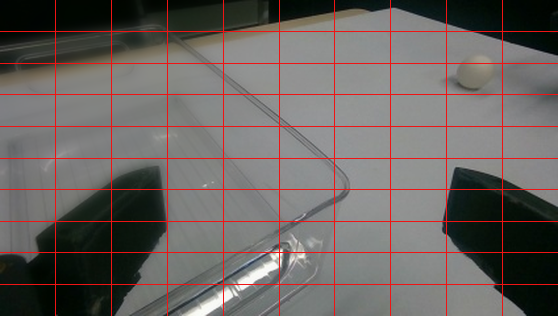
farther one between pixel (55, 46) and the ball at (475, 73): The ball at (475, 73)
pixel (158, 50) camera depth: 30.1 cm
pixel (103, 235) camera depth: 6.1 cm
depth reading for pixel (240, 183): 23.6 cm
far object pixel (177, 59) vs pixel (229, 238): Pixel (177, 59)
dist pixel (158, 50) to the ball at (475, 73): 37.2 cm
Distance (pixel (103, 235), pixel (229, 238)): 14.1 cm
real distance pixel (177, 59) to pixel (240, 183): 14.1 cm
